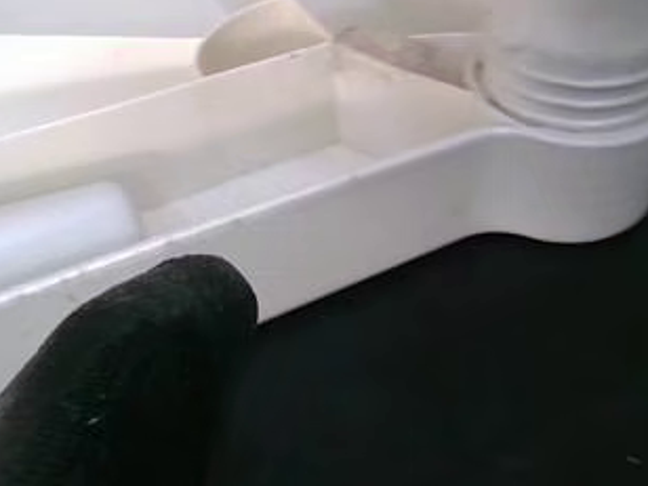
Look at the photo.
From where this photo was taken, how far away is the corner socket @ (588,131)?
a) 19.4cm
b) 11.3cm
a
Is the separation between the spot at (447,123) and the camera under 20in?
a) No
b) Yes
b
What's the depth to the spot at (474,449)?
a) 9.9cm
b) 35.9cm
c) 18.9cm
c
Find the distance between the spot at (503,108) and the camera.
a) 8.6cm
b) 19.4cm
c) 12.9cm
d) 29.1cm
b
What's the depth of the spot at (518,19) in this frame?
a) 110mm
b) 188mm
b
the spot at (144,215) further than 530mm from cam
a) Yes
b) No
b
